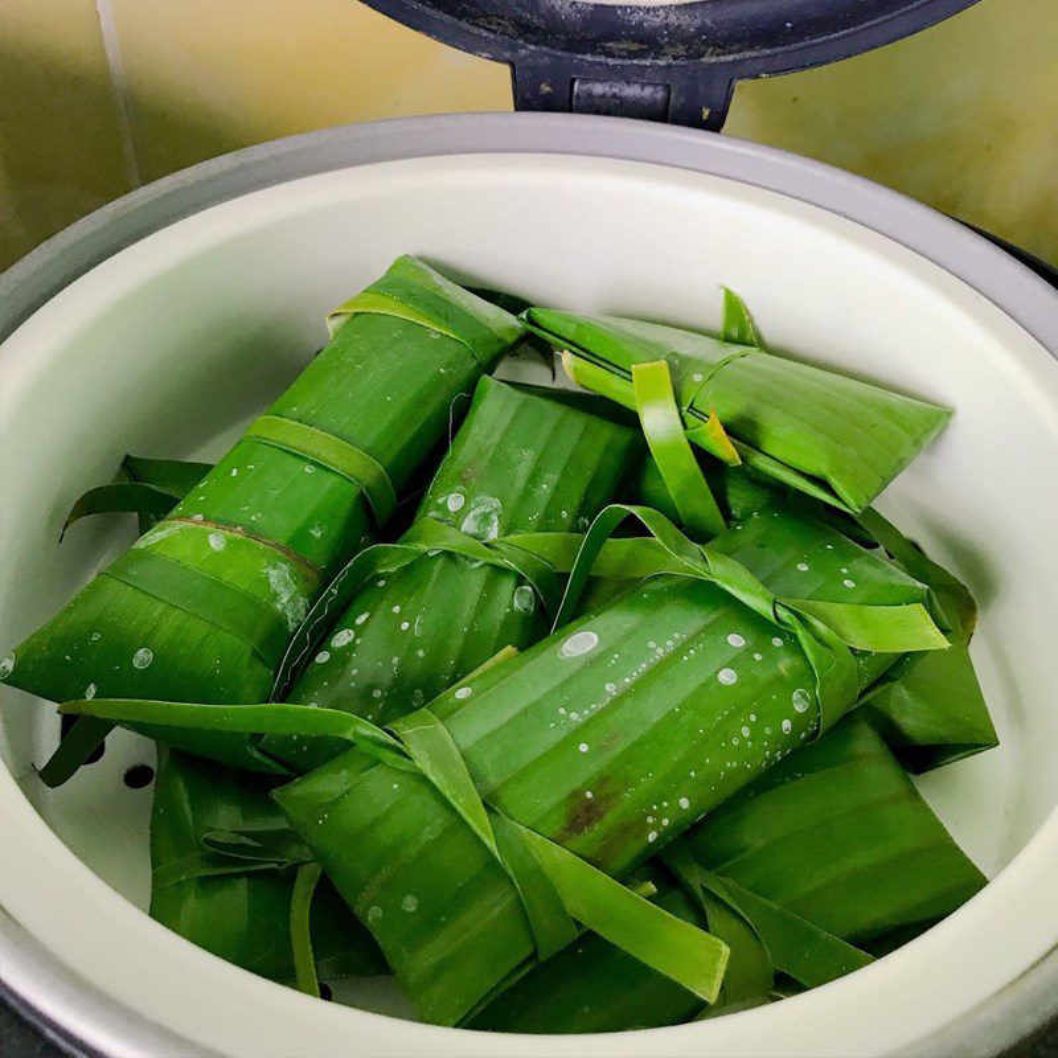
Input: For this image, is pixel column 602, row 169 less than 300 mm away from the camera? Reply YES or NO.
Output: NO
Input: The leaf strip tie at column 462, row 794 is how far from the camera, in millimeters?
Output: 342 mm
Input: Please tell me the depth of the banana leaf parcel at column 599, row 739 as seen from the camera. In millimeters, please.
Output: 354 mm
